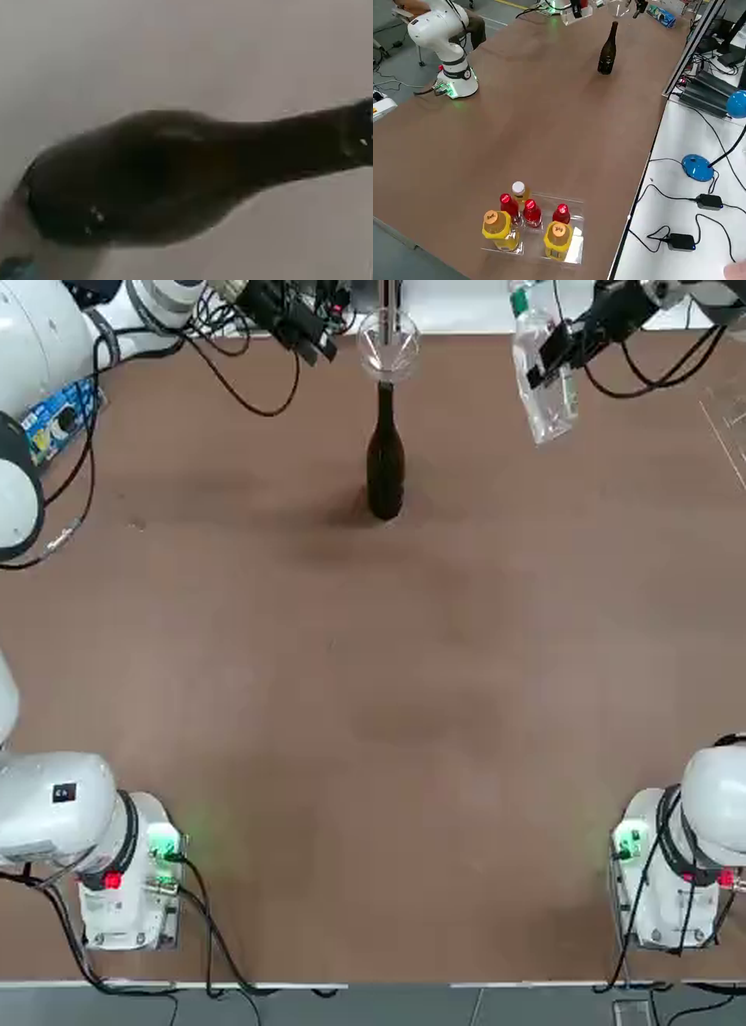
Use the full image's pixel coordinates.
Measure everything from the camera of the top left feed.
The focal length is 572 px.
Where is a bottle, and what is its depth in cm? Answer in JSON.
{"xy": [165, 175], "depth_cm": 31.9}
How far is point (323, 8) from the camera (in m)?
0.707
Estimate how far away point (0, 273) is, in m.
0.126
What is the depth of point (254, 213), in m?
0.559
